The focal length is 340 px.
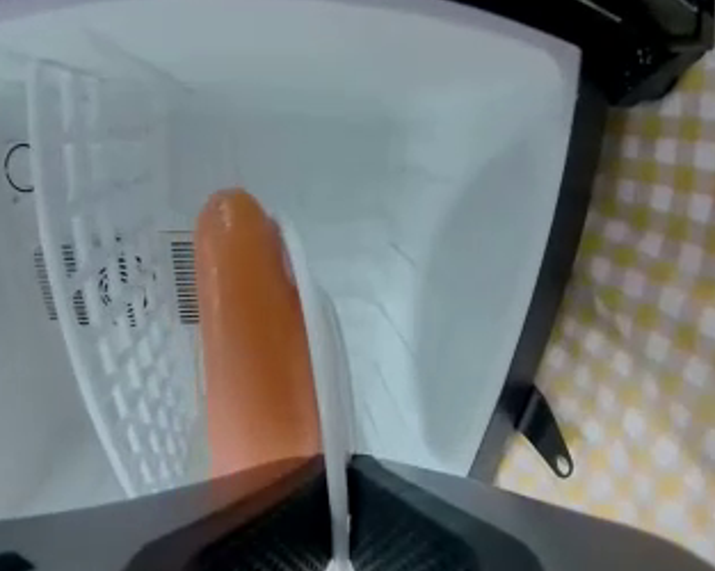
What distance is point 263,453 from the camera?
10.3cm

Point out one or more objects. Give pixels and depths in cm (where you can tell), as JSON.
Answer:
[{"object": "carrot", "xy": [256, 339], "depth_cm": 10.1}, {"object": "wire shelf", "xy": [106, 293]}, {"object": "plate", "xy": [327, 384]}]

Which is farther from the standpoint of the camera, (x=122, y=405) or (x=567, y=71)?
(x=122, y=405)

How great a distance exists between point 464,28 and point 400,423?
10.28 inches

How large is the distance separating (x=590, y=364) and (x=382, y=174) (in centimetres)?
21.9

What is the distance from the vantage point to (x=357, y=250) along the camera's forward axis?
0.32m

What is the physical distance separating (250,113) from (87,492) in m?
0.37

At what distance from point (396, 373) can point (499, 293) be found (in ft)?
0.48

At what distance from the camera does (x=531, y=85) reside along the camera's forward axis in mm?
112

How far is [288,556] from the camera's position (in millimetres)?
76

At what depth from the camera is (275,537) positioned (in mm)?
70

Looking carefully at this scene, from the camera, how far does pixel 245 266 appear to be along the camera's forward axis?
0.327 ft

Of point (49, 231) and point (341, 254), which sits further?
point (341, 254)

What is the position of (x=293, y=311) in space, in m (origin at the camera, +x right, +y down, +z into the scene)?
(-0.020, 0.008, 0.105)

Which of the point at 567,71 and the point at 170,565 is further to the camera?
the point at 567,71

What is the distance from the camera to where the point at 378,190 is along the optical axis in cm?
30.0

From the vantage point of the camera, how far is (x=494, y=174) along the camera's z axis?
150mm

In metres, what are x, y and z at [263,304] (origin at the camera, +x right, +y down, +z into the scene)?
(-0.028, 0.006, 0.101)
